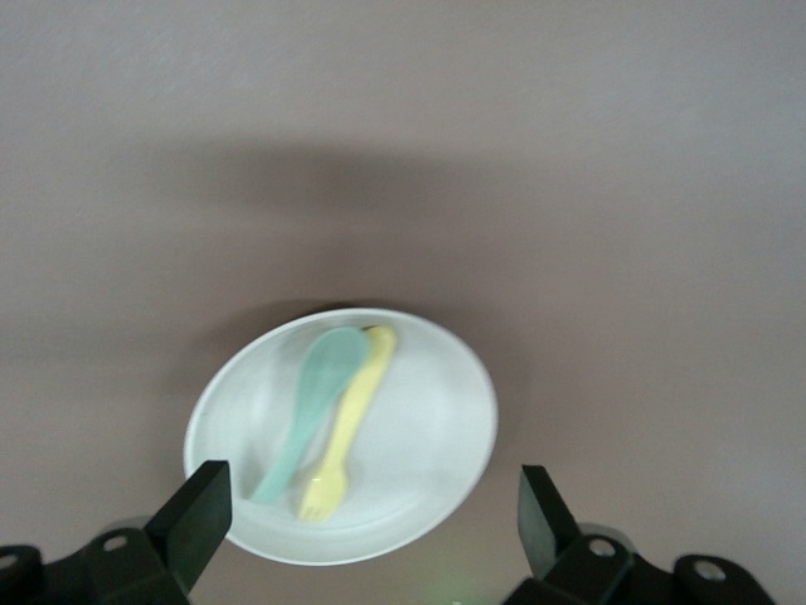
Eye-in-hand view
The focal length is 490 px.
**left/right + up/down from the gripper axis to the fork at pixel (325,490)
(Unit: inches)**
To line the gripper up with the fork at pixel (325,490) in its own frame, it should move 1.9 inches to the left and 3.2 inches down.

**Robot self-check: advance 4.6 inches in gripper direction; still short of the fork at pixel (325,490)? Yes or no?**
yes

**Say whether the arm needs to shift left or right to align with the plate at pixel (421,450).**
To center on the plate at pixel (421,450), the arm must translate right.

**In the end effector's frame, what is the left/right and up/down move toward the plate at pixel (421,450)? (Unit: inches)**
In gripper coordinates, pointing the fingers straight at the plate at pixel (421,450) calls for a shift of 0.8 inches to the right and 2.4 inches down.

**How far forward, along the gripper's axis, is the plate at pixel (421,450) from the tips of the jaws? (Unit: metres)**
Along where the gripper points, the separation between its tips and the plate at pixel (421,450) is 0.191 metres.

